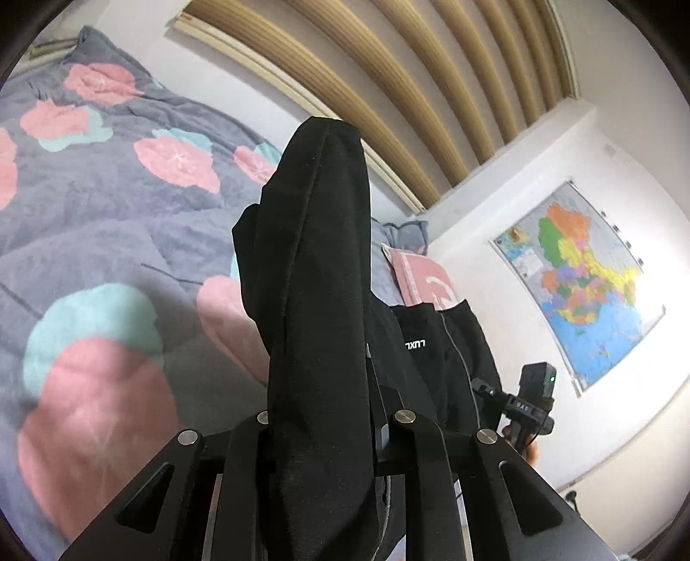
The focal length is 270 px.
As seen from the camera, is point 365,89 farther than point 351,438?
Yes

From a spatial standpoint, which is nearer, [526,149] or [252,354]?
[252,354]

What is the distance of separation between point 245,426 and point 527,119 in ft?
5.332

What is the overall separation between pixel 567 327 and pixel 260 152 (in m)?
1.416

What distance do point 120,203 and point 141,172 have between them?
0.106 m

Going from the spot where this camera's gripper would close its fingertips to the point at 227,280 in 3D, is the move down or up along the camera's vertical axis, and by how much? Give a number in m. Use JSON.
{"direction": "up", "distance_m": 0.060}

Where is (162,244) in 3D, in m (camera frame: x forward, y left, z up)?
(0.340, 0.271, 0.077)

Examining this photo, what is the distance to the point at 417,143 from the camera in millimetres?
947

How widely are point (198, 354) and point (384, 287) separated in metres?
0.766

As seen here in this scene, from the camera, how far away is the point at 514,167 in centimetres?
100.6

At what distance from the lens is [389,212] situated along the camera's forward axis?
1.260 metres

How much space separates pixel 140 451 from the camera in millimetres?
166

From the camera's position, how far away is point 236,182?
601 mm

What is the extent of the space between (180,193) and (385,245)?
35.91 inches

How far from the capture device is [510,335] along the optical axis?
1043mm

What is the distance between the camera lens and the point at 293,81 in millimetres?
639

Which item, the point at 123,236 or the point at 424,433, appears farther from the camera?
the point at 123,236

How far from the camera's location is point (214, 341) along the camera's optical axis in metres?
0.319

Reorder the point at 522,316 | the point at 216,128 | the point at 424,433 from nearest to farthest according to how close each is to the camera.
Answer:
the point at 424,433, the point at 216,128, the point at 522,316

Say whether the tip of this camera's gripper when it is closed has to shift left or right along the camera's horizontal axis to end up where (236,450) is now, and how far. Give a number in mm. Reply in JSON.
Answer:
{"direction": "left", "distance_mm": 29}

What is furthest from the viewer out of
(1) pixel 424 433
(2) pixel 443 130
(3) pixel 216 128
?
(2) pixel 443 130

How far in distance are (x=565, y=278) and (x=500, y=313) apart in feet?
1.246

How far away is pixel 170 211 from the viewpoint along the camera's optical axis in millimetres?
386

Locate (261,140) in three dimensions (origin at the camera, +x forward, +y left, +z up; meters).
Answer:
(0.788, 0.269, 0.535)

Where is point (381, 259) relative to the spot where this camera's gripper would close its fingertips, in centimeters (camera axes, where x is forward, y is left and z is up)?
(98.7, -18.2, 18.8)

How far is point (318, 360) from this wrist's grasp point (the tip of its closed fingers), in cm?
5.6

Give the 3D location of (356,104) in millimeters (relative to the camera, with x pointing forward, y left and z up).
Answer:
(759, -62, 667)
